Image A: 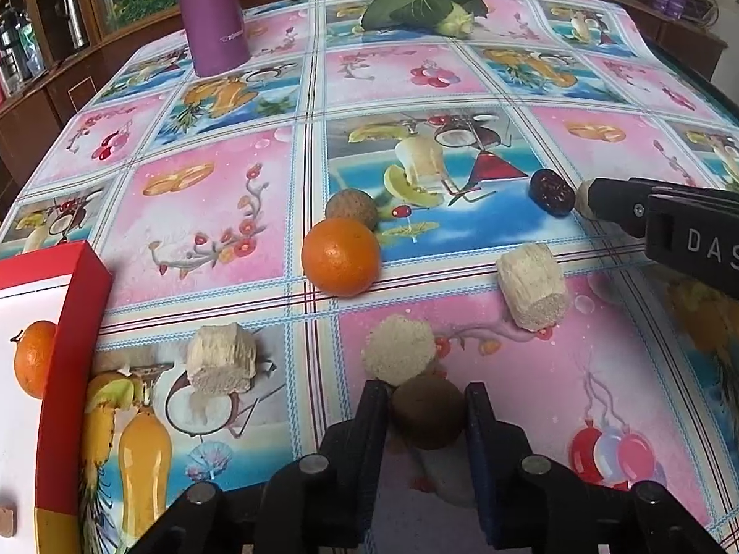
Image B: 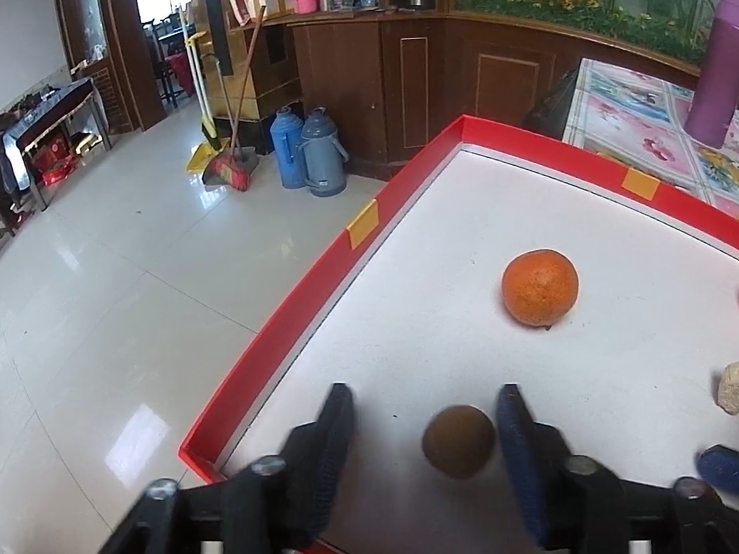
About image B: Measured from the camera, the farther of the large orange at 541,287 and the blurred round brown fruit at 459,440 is the large orange.
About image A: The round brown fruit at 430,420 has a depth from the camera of 0.113 metres.
